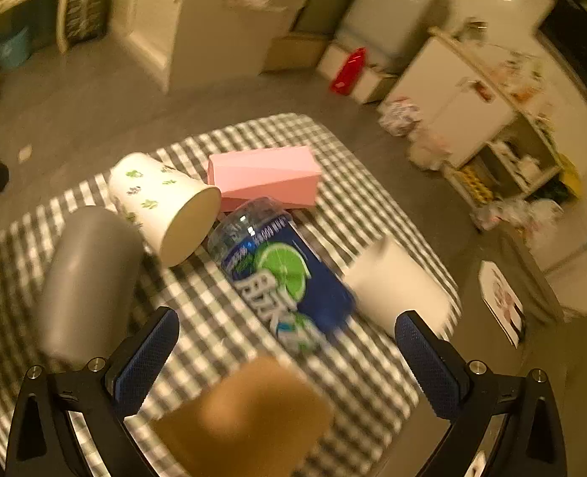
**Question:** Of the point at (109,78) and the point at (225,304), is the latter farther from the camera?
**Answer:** No

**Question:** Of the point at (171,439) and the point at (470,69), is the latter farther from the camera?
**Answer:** Yes

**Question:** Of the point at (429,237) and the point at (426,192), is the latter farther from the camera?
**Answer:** Yes

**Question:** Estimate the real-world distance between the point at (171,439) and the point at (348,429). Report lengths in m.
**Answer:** ~0.161 meters

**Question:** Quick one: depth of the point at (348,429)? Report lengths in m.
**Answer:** ~0.185 meters

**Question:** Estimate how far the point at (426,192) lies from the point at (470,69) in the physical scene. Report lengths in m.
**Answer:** ~0.881 meters

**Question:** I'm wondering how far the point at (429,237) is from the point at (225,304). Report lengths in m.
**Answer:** ~1.247 meters

